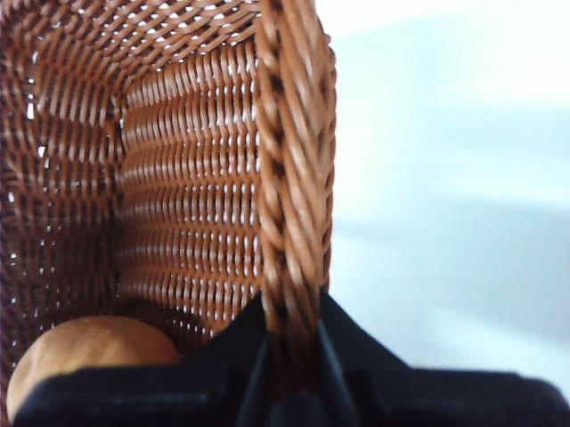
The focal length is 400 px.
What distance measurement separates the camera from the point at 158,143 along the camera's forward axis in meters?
0.223

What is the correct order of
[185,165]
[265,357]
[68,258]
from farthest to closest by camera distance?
[68,258]
[185,165]
[265,357]

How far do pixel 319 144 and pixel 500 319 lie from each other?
0.184 meters

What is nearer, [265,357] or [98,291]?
[265,357]

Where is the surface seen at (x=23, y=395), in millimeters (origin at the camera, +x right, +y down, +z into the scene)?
(-108, 74, 161)

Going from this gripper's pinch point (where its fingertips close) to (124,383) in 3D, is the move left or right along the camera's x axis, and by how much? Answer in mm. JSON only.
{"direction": "left", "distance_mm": 24}

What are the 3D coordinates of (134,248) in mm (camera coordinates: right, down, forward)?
(-91, 21, 233)

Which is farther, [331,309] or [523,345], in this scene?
[523,345]

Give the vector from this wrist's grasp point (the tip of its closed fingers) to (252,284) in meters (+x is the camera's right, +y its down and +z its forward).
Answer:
(-0.019, 0.002, 0.055)

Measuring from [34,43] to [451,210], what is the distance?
0.252 meters

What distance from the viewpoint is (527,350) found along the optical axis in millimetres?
220

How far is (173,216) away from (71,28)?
0.110m

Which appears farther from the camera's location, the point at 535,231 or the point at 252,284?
the point at 535,231

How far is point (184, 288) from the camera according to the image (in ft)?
0.669

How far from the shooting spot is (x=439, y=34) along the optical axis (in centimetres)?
27.6

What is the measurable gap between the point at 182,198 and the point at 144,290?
5.8cm

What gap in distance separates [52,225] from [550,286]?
10.95 inches

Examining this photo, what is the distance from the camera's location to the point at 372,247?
27.1 centimetres

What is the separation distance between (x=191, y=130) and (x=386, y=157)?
0.137 meters

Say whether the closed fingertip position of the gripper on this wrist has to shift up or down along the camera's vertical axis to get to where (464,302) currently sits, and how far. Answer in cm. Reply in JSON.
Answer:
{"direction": "down", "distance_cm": 2.4}

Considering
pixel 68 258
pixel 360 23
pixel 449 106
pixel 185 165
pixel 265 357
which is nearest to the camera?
pixel 265 357

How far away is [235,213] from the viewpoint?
0.187 m

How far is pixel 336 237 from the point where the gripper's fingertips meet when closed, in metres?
0.165

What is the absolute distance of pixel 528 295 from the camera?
22.4 cm

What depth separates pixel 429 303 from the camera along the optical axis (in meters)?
0.247

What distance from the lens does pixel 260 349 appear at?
0.284ft

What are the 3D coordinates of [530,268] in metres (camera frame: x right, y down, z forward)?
(0.133, 0.031, 0.226)
